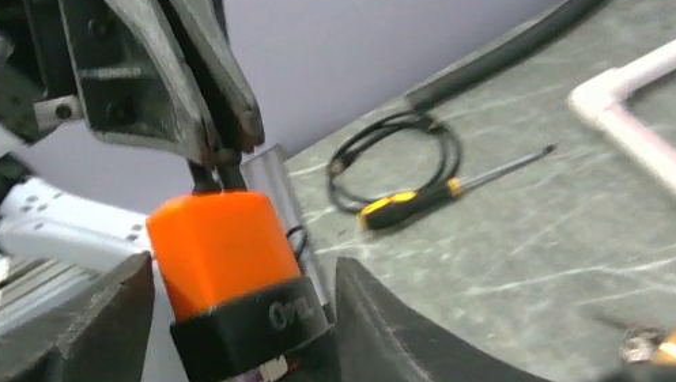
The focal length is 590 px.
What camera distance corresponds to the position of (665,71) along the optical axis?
59.3 centimetres

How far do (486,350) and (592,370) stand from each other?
0.255 ft

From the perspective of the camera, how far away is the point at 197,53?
167mm

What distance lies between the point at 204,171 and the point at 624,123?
49.0 cm

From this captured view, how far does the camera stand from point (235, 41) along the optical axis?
68.8 cm

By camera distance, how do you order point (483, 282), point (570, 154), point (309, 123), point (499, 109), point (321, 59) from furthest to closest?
point (309, 123)
point (321, 59)
point (499, 109)
point (570, 154)
point (483, 282)

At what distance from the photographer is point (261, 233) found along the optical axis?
0.471ft

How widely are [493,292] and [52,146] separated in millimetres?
545

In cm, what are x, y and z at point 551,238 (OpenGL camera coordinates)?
(18.4, -4.2, -54.1)

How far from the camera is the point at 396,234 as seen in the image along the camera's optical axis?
2.022 feet

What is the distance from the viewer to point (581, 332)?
47.6 cm

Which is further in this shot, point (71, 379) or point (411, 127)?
point (411, 127)

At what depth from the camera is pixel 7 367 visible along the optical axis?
0.072m

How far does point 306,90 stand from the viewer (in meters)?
0.753

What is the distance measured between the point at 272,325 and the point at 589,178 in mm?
492

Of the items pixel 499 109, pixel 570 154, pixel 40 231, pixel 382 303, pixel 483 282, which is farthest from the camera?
pixel 499 109

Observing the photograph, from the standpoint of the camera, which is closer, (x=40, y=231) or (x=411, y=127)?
(x=40, y=231)

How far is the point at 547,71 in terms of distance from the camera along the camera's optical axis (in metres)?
0.677

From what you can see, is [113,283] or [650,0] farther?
[650,0]

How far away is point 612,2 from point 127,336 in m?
0.730

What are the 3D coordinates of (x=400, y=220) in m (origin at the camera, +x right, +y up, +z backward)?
(0.061, -0.030, -0.613)

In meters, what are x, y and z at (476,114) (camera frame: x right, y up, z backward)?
(0.151, 0.084, -0.679)
